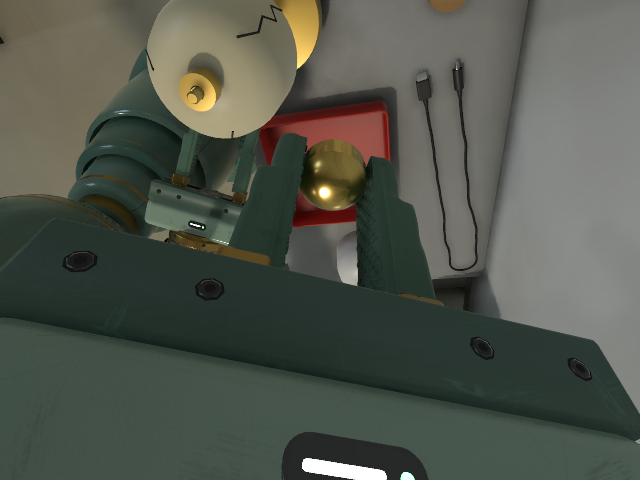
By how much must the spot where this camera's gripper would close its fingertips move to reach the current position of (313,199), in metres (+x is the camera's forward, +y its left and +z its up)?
(-0.013, 0.008, -0.015)

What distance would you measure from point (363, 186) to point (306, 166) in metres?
0.02

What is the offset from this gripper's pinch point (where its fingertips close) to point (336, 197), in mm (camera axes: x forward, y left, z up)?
(-16, -1, -15)

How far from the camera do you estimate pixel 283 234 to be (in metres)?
0.10

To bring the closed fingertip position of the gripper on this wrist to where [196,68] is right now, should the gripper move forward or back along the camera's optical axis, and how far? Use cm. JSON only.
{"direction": "forward", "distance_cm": 8.1}

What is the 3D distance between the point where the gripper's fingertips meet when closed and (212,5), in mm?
157

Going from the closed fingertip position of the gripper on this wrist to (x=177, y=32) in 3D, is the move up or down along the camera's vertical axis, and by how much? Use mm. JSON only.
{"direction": "up", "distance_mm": 101}

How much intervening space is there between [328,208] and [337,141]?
0.084 feet

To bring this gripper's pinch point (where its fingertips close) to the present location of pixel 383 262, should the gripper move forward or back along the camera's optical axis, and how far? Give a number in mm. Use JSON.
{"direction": "back", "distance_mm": 52}

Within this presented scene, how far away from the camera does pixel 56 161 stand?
5.020ft

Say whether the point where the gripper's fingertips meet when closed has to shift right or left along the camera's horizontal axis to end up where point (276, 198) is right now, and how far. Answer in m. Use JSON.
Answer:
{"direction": "left", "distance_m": 0.018}

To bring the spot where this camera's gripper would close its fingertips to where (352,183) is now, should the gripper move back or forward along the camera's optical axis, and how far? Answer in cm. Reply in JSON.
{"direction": "back", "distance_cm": 1.8}

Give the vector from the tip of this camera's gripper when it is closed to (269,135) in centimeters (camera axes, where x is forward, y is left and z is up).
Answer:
(38.7, 8.1, 12.7)

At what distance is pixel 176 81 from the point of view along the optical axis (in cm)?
24.1

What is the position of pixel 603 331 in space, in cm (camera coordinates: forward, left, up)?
(32.5, -25.8, -8.3)

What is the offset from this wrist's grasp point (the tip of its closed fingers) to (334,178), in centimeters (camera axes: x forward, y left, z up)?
(-2.0, 0.0, -0.8)

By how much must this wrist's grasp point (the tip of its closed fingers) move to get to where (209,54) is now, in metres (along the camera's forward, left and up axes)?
(0.079, 0.076, 0.088)

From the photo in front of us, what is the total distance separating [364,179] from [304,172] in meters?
0.02

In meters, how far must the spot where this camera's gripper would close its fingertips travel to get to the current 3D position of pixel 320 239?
0.52

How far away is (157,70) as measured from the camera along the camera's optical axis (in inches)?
9.55
